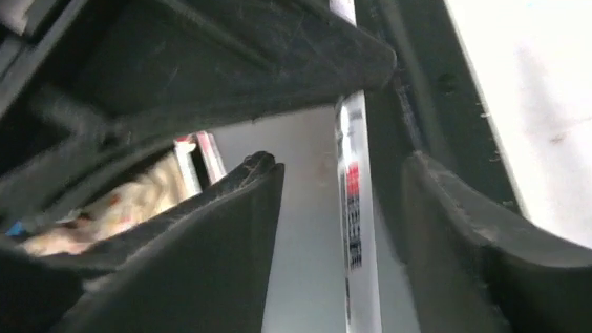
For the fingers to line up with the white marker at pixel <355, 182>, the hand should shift 0.4cm to the right.
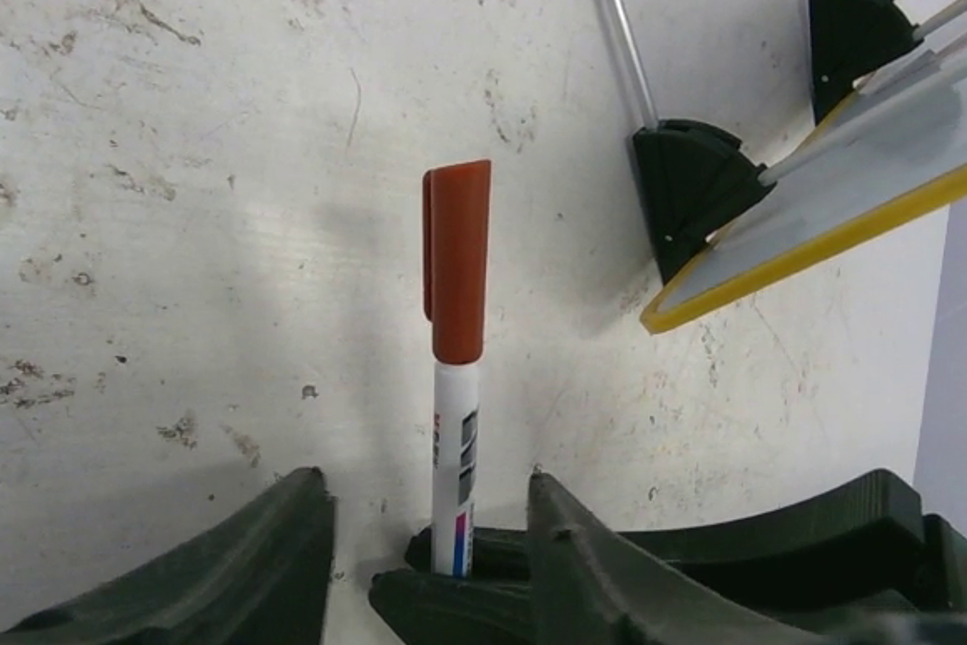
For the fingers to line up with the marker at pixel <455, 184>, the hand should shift 0.6cm to the right.
